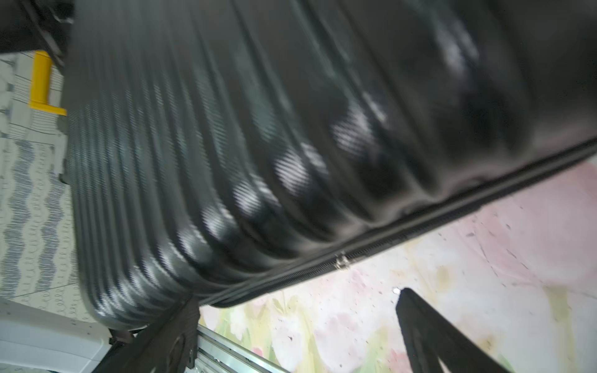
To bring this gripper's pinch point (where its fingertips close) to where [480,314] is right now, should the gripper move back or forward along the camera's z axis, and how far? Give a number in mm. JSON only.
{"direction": "forward", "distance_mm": 102}

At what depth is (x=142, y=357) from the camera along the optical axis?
6.2 cm

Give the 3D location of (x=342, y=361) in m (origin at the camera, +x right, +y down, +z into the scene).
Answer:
(0.060, 0.213, 0.268)

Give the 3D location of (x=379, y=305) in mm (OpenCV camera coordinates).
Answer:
(100, 134, 247)

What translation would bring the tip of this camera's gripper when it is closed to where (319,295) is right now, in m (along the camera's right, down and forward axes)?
(0.033, 0.094, 0.196)

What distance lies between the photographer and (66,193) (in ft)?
1.877

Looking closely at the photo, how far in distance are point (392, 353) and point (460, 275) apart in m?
0.113

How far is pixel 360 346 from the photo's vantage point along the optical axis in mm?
256

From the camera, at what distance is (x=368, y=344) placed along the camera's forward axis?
0.825 feet

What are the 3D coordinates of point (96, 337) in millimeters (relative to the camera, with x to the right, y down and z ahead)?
(-323, 232, 339)

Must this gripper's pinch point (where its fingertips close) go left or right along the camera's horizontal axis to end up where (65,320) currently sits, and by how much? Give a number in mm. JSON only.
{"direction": "left", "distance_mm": 354}

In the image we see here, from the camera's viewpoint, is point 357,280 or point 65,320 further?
point 65,320

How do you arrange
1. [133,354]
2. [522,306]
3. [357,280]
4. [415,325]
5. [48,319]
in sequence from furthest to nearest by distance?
[48,319]
[357,280]
[522,306]
[415,325]
[133,354]

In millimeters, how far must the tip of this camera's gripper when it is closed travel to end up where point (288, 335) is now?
274

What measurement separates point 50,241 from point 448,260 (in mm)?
869

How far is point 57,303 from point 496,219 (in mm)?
932

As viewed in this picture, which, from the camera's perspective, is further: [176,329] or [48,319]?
[48,319]

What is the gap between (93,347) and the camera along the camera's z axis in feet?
1.075

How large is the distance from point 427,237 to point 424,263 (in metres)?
0.026

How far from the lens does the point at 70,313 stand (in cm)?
57.2

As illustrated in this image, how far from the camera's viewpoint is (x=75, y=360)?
1.026 feet

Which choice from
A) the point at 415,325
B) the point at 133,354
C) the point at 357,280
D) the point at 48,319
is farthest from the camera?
the point at 48,319

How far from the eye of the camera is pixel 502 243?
0.192m

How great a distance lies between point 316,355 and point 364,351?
7.3 cm

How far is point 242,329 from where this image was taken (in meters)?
0.369

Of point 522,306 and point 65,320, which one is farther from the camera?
point 65,320

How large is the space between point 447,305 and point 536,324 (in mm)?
61
